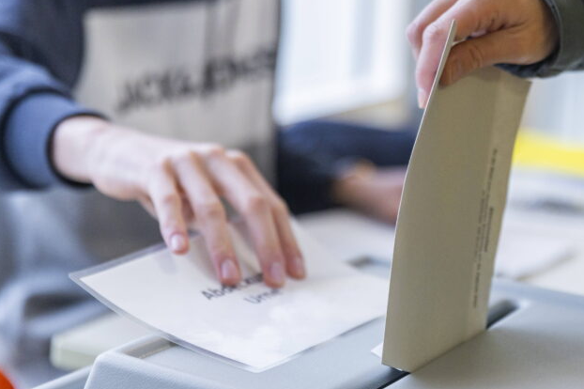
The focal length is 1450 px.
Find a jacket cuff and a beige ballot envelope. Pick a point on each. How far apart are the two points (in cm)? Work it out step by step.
Jacket cuff: at (555, 1), depth ≈ 102.1 cm
Beige ballot envelope: at (453, 216), depth ≈ 98.1 cm
Offset across the image ≈ 16.7 cm
Depth offset = 102.1 - 98.1 = 4.0 cm
Straight-line distance = sqrt(offset across the image^2 + depth offset^2) = sqrt(16.7^2 + 4.0^2) = 17.2 cm
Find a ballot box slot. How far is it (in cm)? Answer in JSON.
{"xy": [395, 375], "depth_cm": 95.1}
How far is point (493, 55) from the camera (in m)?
0.992
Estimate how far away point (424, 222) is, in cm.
94.8
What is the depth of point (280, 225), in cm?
114.2
